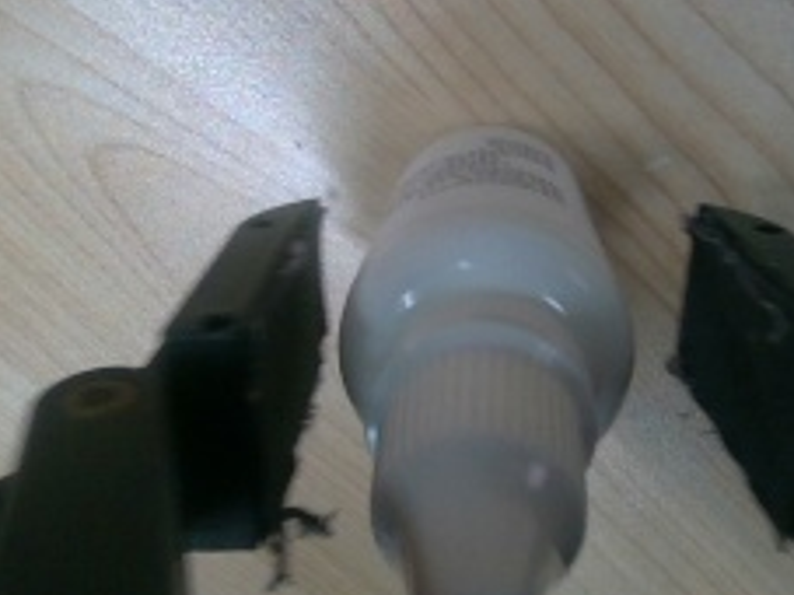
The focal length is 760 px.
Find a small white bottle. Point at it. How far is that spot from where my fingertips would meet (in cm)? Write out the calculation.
Where the fingertips would meet: at (489, 271), depth ~ 11.2 cm
Small white bottle: at (484, 316), depth ~ 7.1 cm
Forward = object depth - fingertip depth = 7.1 - 11.2 = -4.1 cm
Right of the fingertips ~ -0.4 cm
Down from the fingertips ~ 0.2 cm
Distance = sqrt(forward**2 + right**2 + down**2) = sqrt((-4.1)**2 + (-0.4)**2 + 0.2**2) = 4.1 cm
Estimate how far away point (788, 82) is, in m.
0.11
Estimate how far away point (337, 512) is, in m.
0.15
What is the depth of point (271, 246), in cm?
8.7
